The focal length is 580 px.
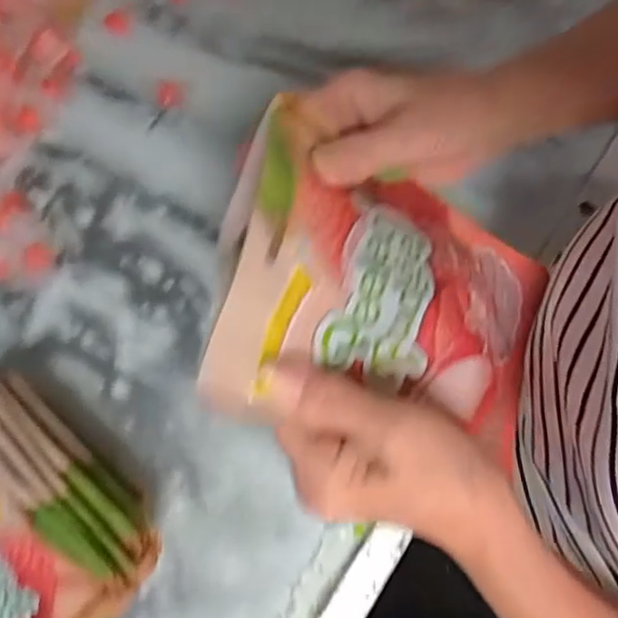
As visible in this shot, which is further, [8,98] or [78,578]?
[8,98]

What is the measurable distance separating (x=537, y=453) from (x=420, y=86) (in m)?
0.212

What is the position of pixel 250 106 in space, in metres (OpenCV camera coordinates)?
(-0.051, -0.175, 0.504)

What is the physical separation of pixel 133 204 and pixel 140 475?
0.224 meters

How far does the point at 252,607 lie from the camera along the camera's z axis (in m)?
0.412

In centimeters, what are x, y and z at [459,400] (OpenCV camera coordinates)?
(8.0, 4.9, 31.1)

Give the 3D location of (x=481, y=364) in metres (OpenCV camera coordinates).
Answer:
(0.092, 0.029, 0.311)

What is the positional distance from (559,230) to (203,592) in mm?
394

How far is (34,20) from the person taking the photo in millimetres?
562

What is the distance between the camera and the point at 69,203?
1.617ft

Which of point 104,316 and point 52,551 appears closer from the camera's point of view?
point 52,551

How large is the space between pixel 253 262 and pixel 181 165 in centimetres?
29.8

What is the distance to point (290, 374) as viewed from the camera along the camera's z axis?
9.79 inches

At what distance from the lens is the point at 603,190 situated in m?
0.479

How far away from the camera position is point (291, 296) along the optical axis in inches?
9.80

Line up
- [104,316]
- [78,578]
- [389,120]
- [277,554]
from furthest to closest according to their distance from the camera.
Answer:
[104,316], [277,554], [78,578], [389,120]

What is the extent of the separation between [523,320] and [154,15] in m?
0.438

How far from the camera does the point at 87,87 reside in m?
0.523

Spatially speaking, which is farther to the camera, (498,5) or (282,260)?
(498,5)

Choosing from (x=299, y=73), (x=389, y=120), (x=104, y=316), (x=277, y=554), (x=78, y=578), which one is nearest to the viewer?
(x=389, y=120)

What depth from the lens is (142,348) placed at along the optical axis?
0.459m

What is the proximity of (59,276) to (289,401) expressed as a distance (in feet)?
1.013

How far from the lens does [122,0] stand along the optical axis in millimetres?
548
